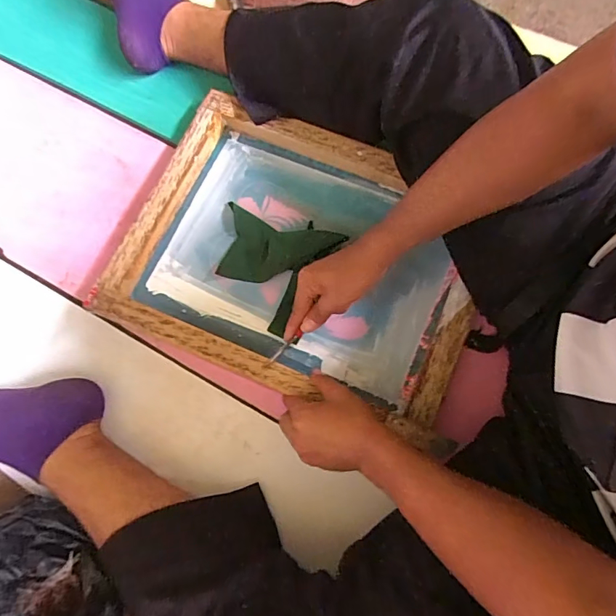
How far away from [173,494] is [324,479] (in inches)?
6.99

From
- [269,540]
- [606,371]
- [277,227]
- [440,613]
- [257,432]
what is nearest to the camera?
[606,371]

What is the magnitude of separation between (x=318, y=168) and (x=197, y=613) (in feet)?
1.85

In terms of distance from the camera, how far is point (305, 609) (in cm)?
43.8

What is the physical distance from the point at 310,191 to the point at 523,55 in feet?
1.01

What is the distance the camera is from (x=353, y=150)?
0.65 metres

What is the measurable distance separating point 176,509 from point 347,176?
49.1 cm

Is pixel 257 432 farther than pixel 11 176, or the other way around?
pixel 11 176

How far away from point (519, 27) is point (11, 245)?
33.27 inches

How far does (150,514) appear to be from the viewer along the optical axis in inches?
19.77

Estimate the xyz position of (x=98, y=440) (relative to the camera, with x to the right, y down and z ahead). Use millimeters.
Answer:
(-257, 163, 562)

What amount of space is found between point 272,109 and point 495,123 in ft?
1.14

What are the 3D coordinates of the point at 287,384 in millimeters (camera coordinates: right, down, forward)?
(-26, 96, 577)

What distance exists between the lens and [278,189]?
2.216ft

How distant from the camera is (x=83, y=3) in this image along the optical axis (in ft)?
2.43

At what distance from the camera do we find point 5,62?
0.73 meters

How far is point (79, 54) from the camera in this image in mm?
731

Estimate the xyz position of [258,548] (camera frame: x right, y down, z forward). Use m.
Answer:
(-0.053, 0.260, 0.494)

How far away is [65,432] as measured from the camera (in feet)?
1.81

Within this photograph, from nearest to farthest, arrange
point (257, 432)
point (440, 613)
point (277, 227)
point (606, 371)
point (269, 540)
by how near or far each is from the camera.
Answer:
point (606, 371), point (440, 613), point (269, 540), point (257, 432), point (277, 227)

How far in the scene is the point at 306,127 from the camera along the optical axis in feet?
2.15

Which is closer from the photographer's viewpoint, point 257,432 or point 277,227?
point 257,432

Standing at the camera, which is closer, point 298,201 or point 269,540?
point 269,540
